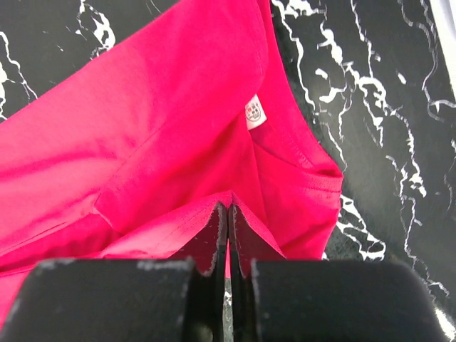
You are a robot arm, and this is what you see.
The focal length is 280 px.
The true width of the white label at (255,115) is 16 mm.
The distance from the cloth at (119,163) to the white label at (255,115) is 136 mm.
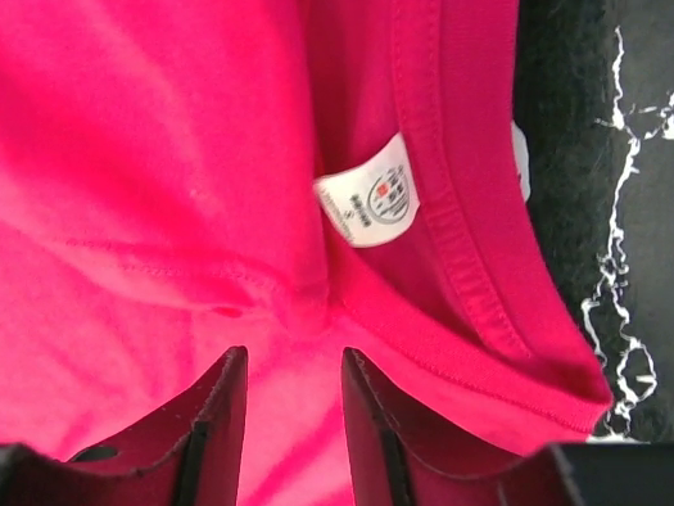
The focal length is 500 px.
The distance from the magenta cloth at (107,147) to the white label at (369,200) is 86 mm.
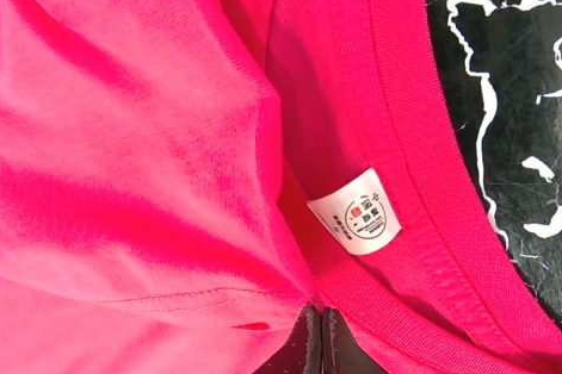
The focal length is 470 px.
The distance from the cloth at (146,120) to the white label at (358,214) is 80 mm.
